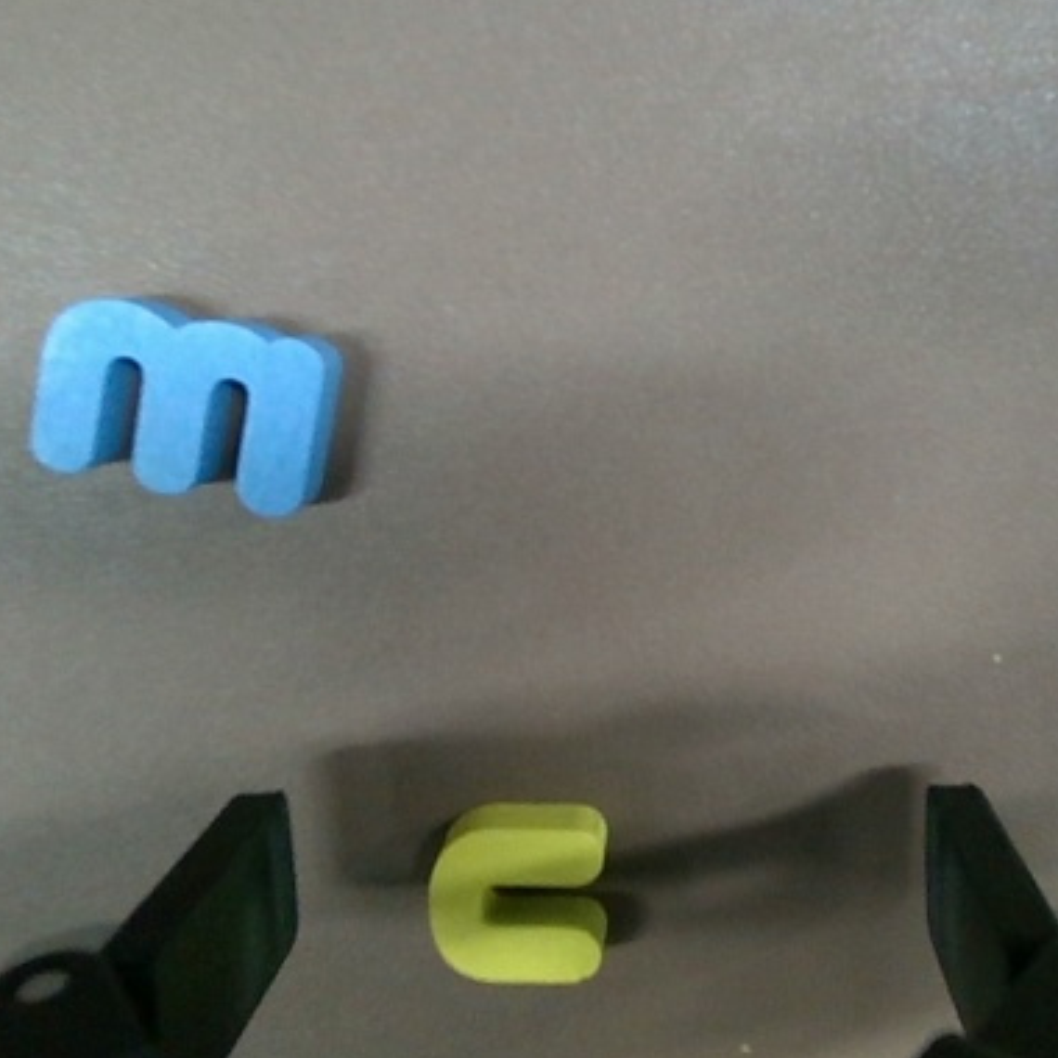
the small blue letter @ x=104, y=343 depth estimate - 14.0 centimeters
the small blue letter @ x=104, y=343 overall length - 3.8 centimeters
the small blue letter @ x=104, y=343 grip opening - 2.3 centimeters
